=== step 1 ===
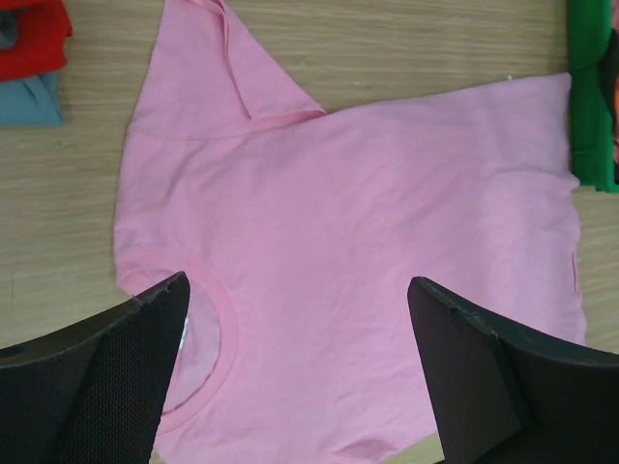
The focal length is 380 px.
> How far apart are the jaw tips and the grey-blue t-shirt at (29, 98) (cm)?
32.4 centimetres
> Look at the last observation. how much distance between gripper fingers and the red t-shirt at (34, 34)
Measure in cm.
31.0 centimetres
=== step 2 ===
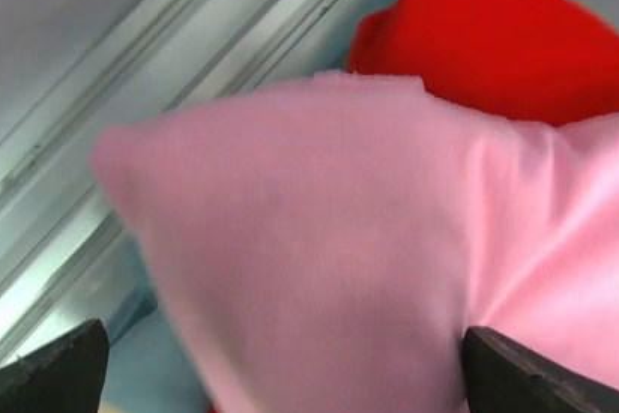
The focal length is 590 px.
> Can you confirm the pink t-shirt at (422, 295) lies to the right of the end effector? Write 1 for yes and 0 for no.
1
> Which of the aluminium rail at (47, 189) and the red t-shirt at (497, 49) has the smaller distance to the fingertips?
The red t-shirt
